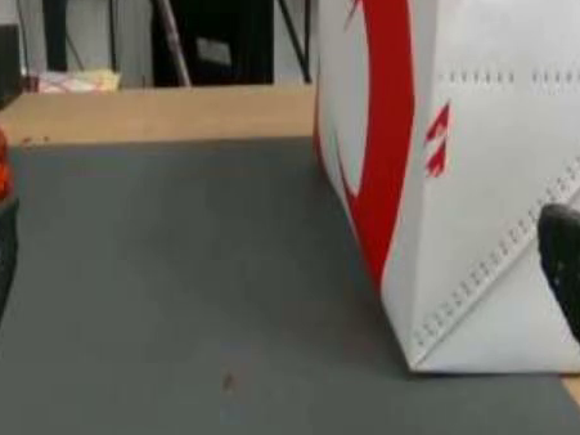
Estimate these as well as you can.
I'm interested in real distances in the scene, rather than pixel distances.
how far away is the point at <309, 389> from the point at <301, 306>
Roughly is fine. I'd say 6 cm.
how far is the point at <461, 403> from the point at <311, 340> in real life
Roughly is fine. I'd say 7 cm.
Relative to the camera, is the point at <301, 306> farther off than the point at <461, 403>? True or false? True.
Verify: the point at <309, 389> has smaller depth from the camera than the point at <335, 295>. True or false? True.
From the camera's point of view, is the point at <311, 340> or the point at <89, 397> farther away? The point at <311, 340> is the more distant one.
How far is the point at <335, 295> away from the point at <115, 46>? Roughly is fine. It comes to 182 cm.
